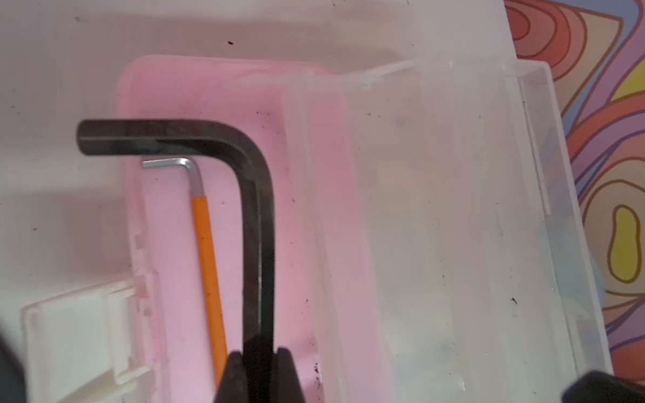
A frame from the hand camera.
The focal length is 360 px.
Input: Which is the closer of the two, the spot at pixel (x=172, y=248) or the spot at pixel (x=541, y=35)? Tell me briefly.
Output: Going with the spot at pixel (x=172, y=248).
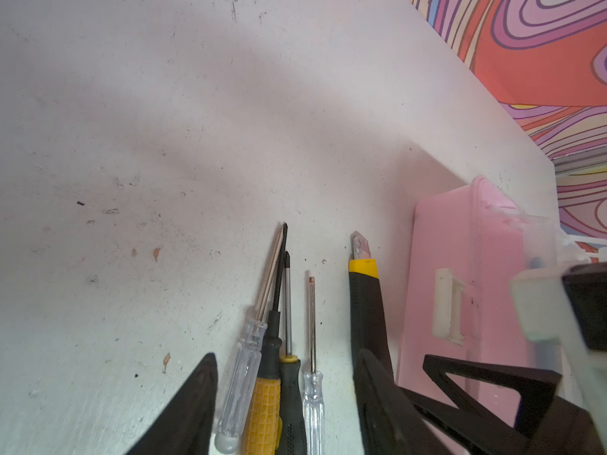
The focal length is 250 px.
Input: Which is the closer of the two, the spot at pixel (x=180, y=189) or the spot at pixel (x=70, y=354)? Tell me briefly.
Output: Going with the spot at pixel (x=70, y=354).
